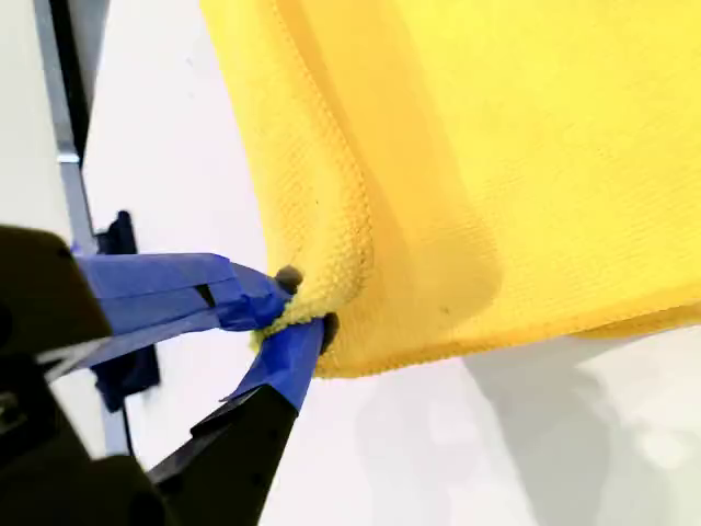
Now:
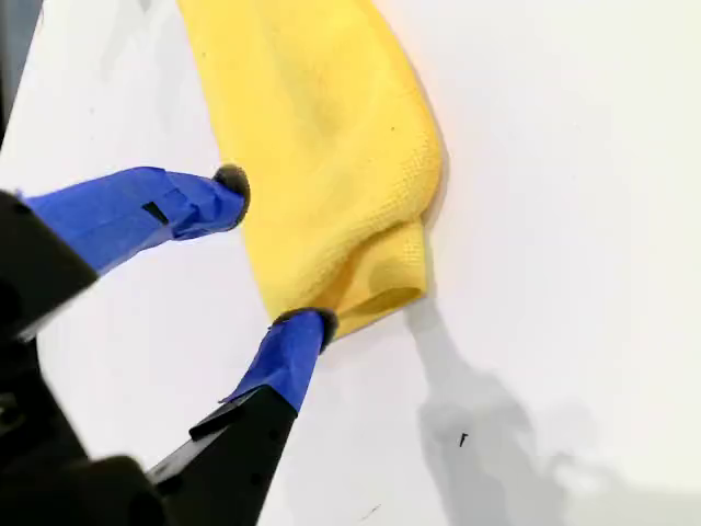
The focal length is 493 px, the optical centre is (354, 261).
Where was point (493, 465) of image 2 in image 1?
out of view
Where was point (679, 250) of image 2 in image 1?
out of view
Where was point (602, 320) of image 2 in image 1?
out of view
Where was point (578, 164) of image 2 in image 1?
out of view
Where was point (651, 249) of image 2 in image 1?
out of view
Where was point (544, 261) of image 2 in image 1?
out of view
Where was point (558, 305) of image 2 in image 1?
out of view
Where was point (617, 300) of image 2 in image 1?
out of view
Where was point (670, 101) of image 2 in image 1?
out of view
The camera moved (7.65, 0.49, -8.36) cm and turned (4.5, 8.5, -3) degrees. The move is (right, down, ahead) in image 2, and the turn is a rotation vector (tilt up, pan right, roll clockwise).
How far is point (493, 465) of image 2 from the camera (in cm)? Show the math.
Same point in image 1: out of view, so can't triangulate
Depth ≈ 18.2 cm
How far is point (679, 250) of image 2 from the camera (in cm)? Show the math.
Same point in image 1: out of view, so can't triangulate
Depth ≈ 14.0 cm
